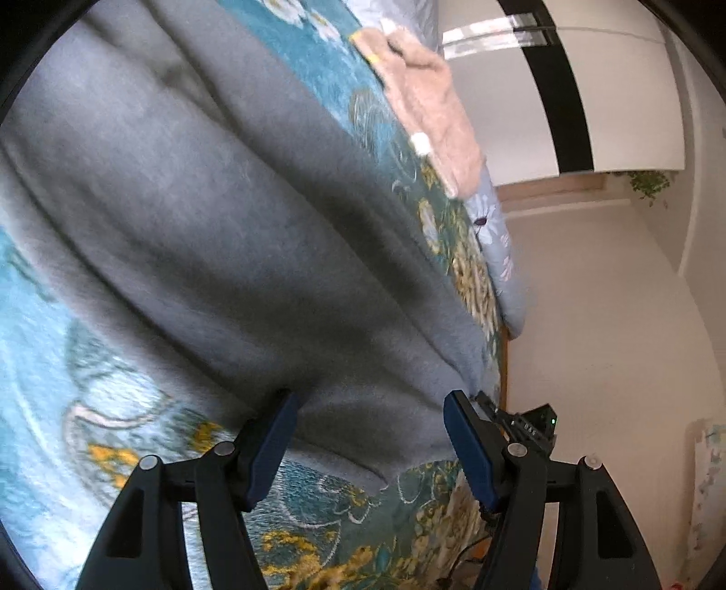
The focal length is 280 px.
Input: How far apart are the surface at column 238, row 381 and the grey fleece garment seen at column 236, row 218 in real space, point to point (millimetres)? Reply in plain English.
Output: As the crow flies, the surface at column 238, row 381 to the grey fleece garment seen at column 236, row 218 is 63 mm.
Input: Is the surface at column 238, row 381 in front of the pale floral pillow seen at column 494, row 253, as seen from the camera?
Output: Yes.
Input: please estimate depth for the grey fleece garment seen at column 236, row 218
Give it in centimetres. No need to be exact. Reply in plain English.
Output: Looking through the camera, the grey fleece garment seen at column 236, row 218 is about 10 cm away.
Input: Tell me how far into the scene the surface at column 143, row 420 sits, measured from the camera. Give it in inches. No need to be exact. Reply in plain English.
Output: The camera sees the surface at column 143, row 420 at a depth of 3 in.
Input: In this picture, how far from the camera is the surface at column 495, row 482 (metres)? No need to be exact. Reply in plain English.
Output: In camera coordinates, the surface at column 495, row 482 has a depth of 0.06 m.
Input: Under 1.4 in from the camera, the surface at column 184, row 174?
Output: No.
